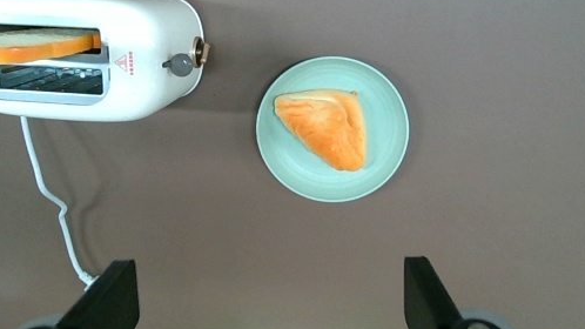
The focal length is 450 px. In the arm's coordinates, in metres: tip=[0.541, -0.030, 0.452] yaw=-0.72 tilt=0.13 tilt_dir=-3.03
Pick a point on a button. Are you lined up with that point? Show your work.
Button: pixel (177, 62)
Where the gripper would land: (327, 63)
Error right in the picture ≈ -0.147 m
Error up in the picture ≈ 0.021 m
Picture right, in the arm's axes = (cos(yaw), sin(yaw)) = (cos(-0.72), sin(-0.72)) = (0.752, -0.659)
Picture up, in the arm's axes = (-sin(yaw), cos(yaw)) = (0.659, 0.752)
Move = error right × picture right + error up × picture up = -0.147 × (0.752, -0.659) + 0.021 × (0.659, 0.752) = (-0.097, 0.113) m
Goal = tip + move = (0.541, -0.030) + (-0.097, 0.113) = (0.444, 0.083) m
Distance to move = √((-0.097)² + 0.113²) = 0.149 m
Lined up (within 0.02 m)? 0.149 ≥ 0.02, so no
